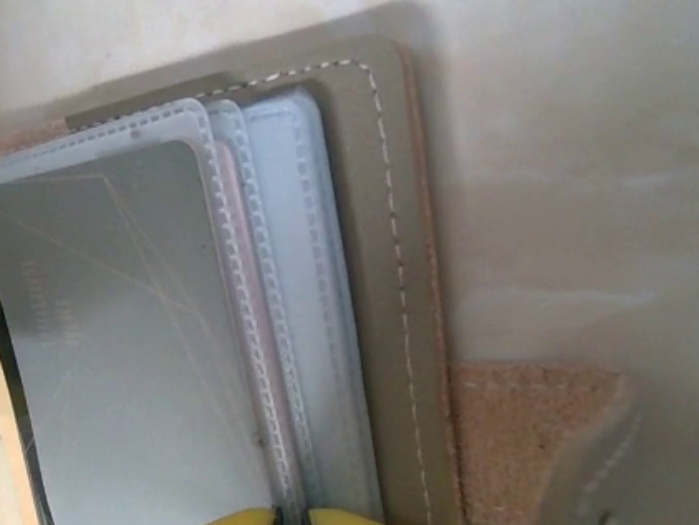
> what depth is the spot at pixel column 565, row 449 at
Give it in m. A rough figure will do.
0.08 m
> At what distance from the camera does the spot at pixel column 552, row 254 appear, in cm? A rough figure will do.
8 cm
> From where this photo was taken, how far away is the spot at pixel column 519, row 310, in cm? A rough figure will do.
8 cm
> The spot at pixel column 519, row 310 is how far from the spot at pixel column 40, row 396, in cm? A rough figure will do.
9 cm
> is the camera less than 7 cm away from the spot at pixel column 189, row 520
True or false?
false
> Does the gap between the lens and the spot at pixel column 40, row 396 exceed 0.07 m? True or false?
true
